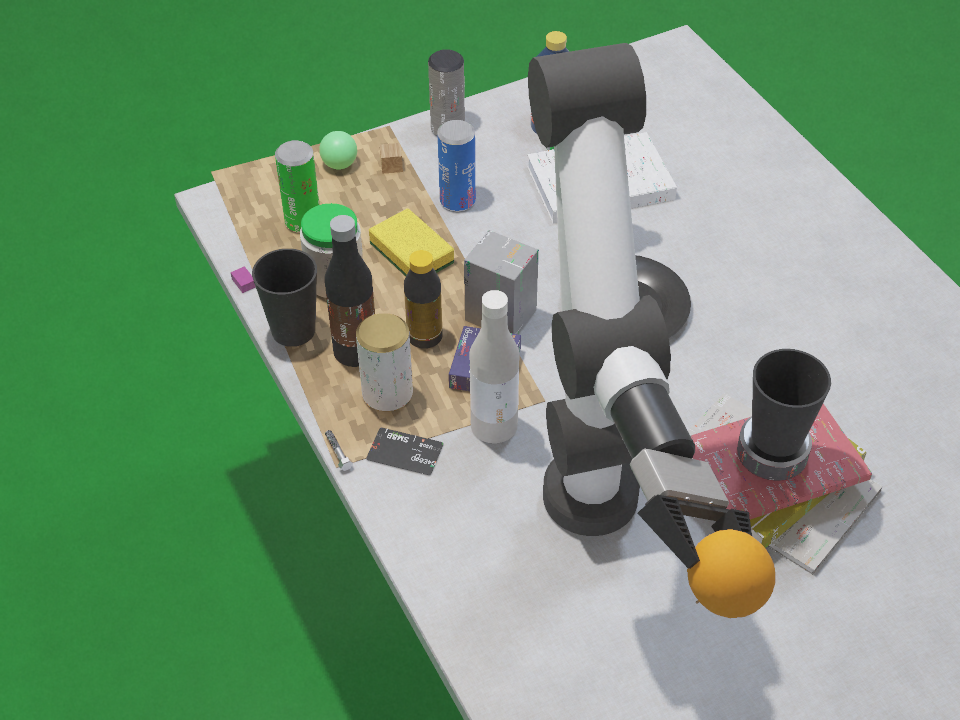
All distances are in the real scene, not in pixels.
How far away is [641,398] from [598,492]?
13.99 inches

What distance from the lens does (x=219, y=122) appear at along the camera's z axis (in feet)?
11.01

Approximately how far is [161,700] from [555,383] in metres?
0.97

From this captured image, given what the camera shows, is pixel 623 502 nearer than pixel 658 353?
No

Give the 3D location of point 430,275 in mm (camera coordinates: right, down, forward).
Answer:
(-63, -108, 1818)

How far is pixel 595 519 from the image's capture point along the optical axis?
1.68 meters

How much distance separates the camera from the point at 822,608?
5.369 feet

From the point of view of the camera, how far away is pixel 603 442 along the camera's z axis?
1.60 m

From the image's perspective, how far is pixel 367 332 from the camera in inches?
69.15

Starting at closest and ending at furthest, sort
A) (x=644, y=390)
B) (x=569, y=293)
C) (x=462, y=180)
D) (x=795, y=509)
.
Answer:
(x=644, y=390)
(x=569, y=293)
(x=795, y=509)
(x=462, y=180)

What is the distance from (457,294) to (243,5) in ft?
6.48

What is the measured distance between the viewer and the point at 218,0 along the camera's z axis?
12.080ft

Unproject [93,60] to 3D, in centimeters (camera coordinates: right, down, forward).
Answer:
(-95.6, -74.1, 351.7)

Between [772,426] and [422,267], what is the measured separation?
48.3 cm

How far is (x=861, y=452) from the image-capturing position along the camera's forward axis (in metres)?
1.74

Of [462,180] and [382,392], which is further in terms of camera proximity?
[462,180]

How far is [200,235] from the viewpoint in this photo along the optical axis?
2.05m

